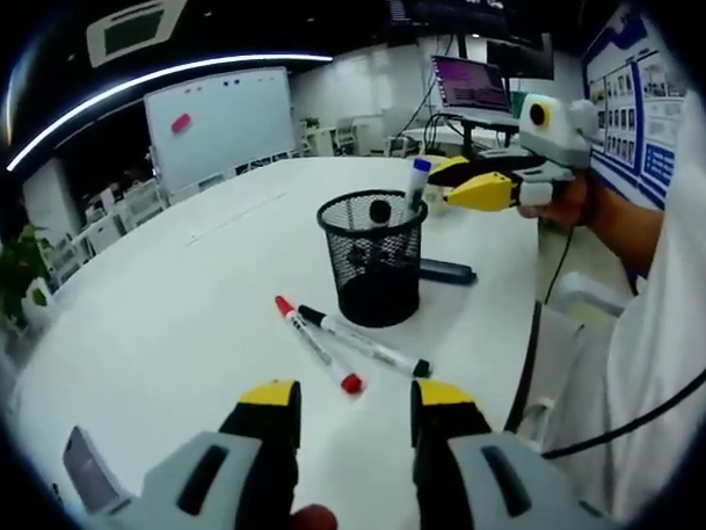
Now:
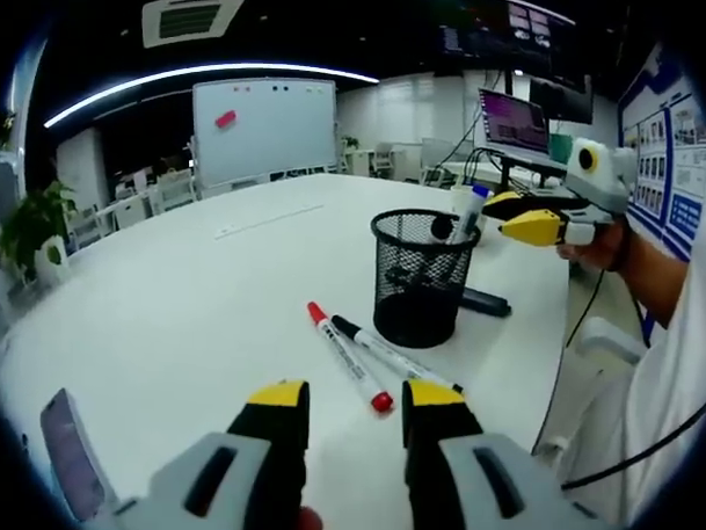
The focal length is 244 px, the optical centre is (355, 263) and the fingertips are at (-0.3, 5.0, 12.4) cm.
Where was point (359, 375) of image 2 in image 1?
[327, 361]
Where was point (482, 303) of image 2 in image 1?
[446, 273]
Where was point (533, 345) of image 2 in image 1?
[501, 311]
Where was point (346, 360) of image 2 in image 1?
[314, 348]
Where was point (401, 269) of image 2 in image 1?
[361, 249]
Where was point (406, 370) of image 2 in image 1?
[372, 351]
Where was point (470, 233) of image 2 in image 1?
[417, 209]
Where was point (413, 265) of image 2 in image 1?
[364, 248]
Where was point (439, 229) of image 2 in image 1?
[386, 209]
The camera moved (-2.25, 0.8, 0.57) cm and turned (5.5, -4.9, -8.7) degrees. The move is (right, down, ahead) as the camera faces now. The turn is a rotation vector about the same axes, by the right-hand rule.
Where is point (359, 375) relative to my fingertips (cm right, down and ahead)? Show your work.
Match in image 1: (327, 361)
Lens distortion: too large to triangulate
Depth ≈ 16.6 cm
Right of the camera ≈ 0.3 cm
Down from the camera ≈ 8.2 cm
Offset = (right, down, depth) - fingertips = (0.3, 8.2, 16.6) - (-0.3, 5.0, 12.4) = (0.6, 3.2, 4.2) cm
Between the fingers? no
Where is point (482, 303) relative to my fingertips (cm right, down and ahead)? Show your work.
Match in image 1: (446, 273)
Lens distortion: too large to triangulate
Depth ≈ 23.3 cm
Right of the camera ≈ 13.6 cm
Down from the camera ≈ 4.2 cm
Offset = (right, down, depth) - fingertips = (13.6, 4.2, 23.3) - (-0.3, 5.0, 12.4) = (13.9, -0.8, 10.9) cm
Between the fingers? no
